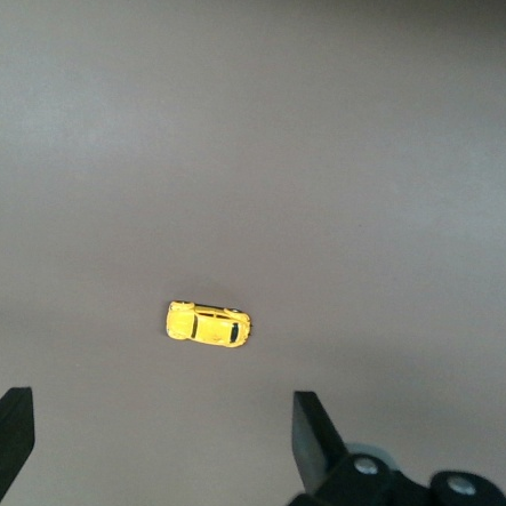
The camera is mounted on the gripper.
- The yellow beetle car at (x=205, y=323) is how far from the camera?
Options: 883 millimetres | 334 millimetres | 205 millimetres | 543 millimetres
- 543 millimetres
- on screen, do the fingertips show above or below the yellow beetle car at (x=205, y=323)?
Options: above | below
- below
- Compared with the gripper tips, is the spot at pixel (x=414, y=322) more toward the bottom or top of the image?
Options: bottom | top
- top
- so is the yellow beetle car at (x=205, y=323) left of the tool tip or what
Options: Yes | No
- No
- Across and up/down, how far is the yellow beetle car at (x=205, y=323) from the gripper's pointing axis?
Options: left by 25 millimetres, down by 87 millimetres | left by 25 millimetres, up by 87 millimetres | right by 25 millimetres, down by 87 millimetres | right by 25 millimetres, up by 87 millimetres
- right by 25 millimetres, down by 87 millimetres
